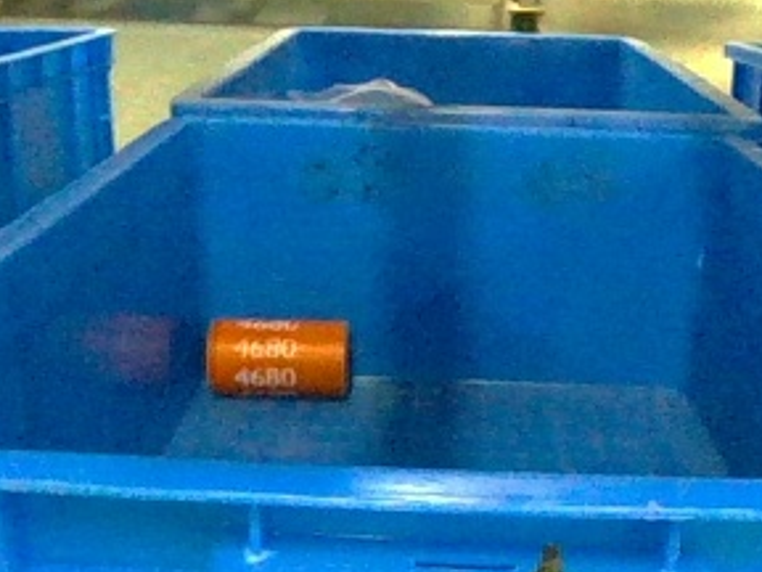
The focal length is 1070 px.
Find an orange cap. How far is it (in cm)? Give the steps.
Location: (260, 358)
Edge pixels: (207, 356), (347, 360)
Size in pixels = √((347 − 207)² + (360 − 356)²) = 140 px
Actual size ≈ 7.9 cm
Distance = focal length × actual size / size in pixels = 1070 × 7.9 / 140 = 60.4 cm
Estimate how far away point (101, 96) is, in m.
0.981
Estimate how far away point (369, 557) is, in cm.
21.2
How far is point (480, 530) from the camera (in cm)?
21.1
